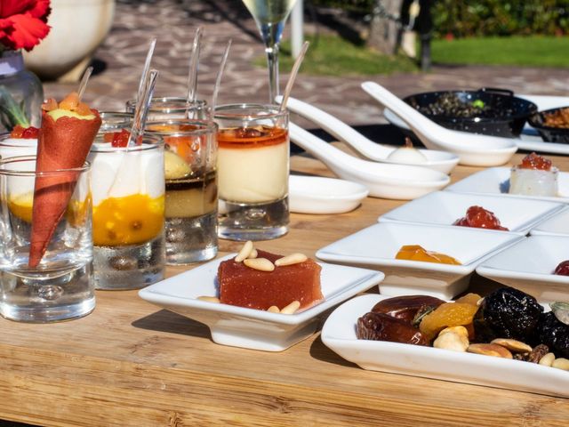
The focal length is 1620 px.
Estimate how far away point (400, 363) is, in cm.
59.1
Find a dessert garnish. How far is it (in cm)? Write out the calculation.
Pixel: (57, 155)
Endpoints: (32, 265), (76, 94)
Apparent size = √((76 - 32)² + (265 - 94)²) = 177 px
Physical size ≈ 7.0 cm
Depth = focal length · physical size / apparent size = 1620 · 7.0 / 177 = 64.1 cm
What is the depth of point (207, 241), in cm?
73.3
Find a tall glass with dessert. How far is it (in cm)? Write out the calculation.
Pixel: (128, 211)
Endpoints: (124, 131), (128, 287)
Apparent size = √((128 - 124)² + (287 - 131)²) = 156 px
Physical size ≈ 6.6 cm
Depth = focal length · physical size / apparent size = 1620 · 6.6 / 156 = 68.5 cm
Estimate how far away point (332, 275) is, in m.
0.668
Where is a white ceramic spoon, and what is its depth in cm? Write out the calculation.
Pixel: (364, 142)
Endpoints: (276, 100), (452, 169)
Apparent size = √((452 - 276)² + (169 - 100)²) = 189 px
Physical size ≈ 11.0 cm
Depth = focal length · physical size / apparent size = 1620 · 11.0 / 189 = 94.3 cm
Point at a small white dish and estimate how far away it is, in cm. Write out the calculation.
Pixel: (254, 319)
Endpoints: (142, 298), (382, 278)
Apparent size = √((382 - 142)² + (298 - 278)²) = 241 px
Physical size ≈ 9.3 cm
Depth = focal length · physical size / apparent size = 1620 · 9.3 / 241 = 62.5 cm
